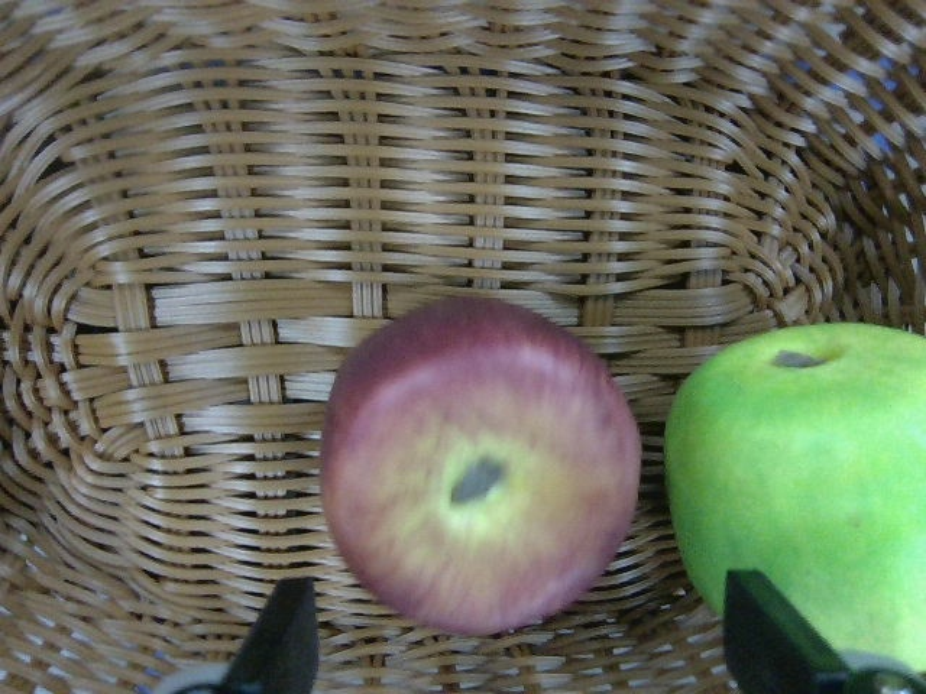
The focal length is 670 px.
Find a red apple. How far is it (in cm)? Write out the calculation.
Pixel: (481, 441)
Endpoints: (481, 298), (481, 633)
Size in pixels = 633 − 298 = 335 px
True size ≈ 7.1 cm
Distance = focal length × true size ÷ size in pixels = 670 × 7.1 ÷ 335 = 14.2 cm
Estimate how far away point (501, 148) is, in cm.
18.6
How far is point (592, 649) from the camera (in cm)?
21.0
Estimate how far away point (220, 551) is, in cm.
19.7
